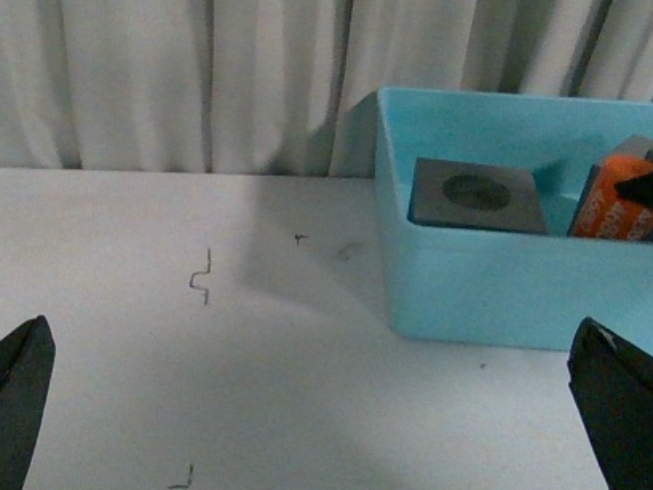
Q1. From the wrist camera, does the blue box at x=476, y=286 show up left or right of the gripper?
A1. Looks like right.

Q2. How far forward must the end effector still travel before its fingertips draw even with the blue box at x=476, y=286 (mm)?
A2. Approx. 262 mm.

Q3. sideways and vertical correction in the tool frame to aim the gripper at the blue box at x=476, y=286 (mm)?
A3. Move the gripper 151 mm right and 201 mm down.

